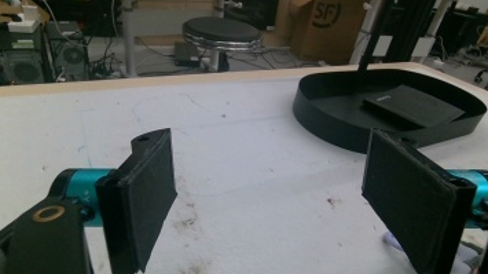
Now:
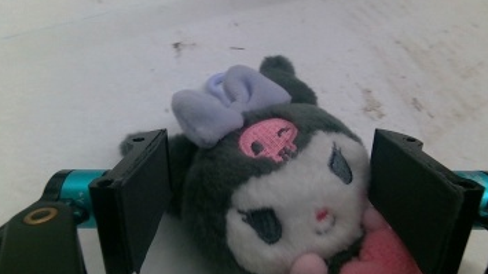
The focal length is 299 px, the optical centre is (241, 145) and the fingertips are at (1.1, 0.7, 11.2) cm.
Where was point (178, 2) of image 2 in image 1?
[319, 172]
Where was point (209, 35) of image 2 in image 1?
[347, 194]
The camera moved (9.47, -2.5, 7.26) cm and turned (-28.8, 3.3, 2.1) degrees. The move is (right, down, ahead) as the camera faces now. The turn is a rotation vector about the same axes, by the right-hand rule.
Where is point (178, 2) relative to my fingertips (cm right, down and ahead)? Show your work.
In image 1: (319, 172)
Lens distortion: small
With the camera's turn undone = (319, 172) rotated by (28.8, -3.3, -2.1) degrees = (305, 12)
Shift in x = 305 - 178 = 127 px
Pixels from centre = 305 - 241 = 64 px
Depth = (focal length · move right - pixels from centre · move ahead) / shift = (299 · 9.47 - 64 · 7.26) / 127 = (2831.53 - 464.64) / 127 = 2366.89 / 127 = 18.6 cm
Right of the camera = (x - centre x) · depth / focal length = (178 - 241) · 18.6 / 299 = -3.9 cm
Down from the camera = (y - centre y) · depth / focal length = (2 - 145) · 18.6 / 299 = -8.9 cm
Offset = (right, down, depth) - fingertips = (-3.9, -8.9, 18.6) - (1.1, 0.7, 11.2) = (-5.0, -9.6, 7.4) cm
Between the fingers? no
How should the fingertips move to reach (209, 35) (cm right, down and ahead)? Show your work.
In image 1: (347, 194)
Lens distortion: small
With the camera's turn undone = (347, 194) rotated by (28.8, -3.3, -2.1) degrees = (331, 36)
Shift in x = 331 - 209 = 122 px
Pixels from centre = 331 - 241 = 90 px
Depth = (focal length · move right - pixels from centre · move ahead) / shift = (299 · 9.47 - 90 · 7.26) / 122 = (2831.53 - 653.4) / 122 = 2178.13 / 122 = 17.9 cm
Right of the camera = (x - centre x) · depth / focal length = (209 - 241) · 17.9 / 299 = -1.9 cm
Down from the camera = (y - centre y) · depth / focal length = (35 - 145) · 17.9 / 299 = -6.6 cm
Offset = (right, down, depth) - fingertips = (-1.9, -6.6, 17.9) - (1.1, 0.7, 11.2) = (-3.0, -7.3, 6.7) cm
Between the fingers? no
